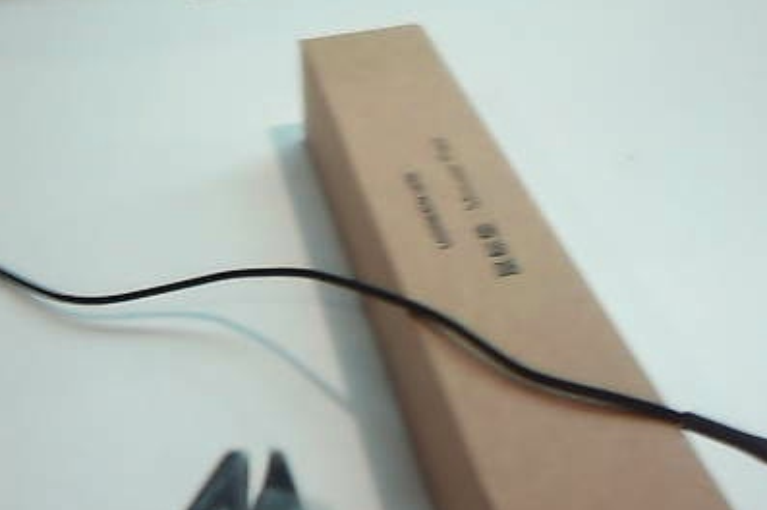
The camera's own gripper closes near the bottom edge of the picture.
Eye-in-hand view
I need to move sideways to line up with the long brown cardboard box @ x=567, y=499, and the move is 71 mm right.
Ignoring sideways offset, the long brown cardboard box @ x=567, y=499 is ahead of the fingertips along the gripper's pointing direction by 102 mm.
